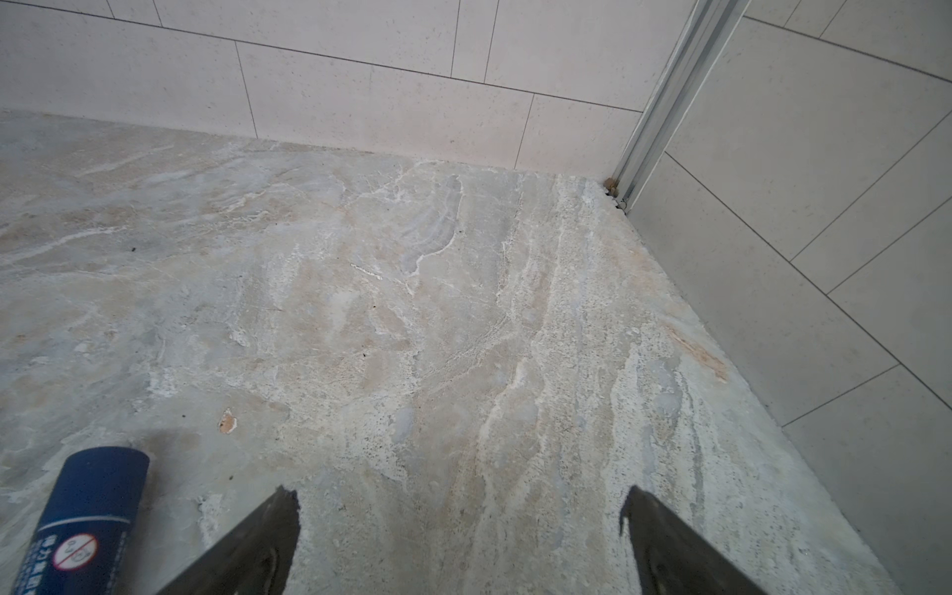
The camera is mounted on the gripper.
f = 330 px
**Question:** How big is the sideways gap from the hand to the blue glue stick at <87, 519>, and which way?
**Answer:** For the blue glue stick at <87, 519>: 13.1 cm to the left.

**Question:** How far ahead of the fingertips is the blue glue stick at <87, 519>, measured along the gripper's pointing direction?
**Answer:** About 1.6 cm, forward only.

